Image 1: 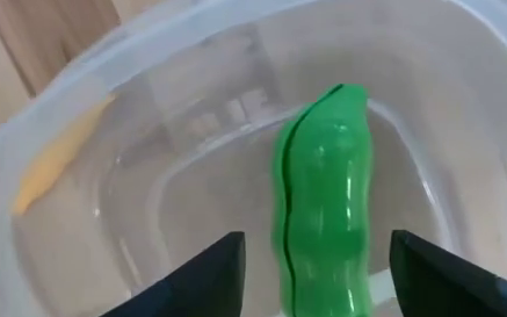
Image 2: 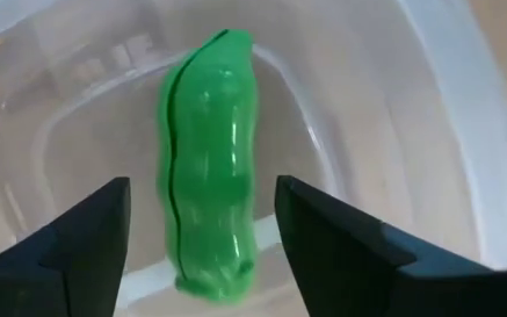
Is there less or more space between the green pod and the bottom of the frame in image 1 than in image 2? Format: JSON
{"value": "less"}
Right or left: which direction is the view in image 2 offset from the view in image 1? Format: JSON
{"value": "right"}
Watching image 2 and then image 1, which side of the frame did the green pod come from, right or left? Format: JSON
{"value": "left"}
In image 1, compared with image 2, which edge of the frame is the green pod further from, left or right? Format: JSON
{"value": "left"}
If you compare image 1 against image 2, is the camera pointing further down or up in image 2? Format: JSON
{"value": "down"}
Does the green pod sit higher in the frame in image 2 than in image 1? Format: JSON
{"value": "yes"}
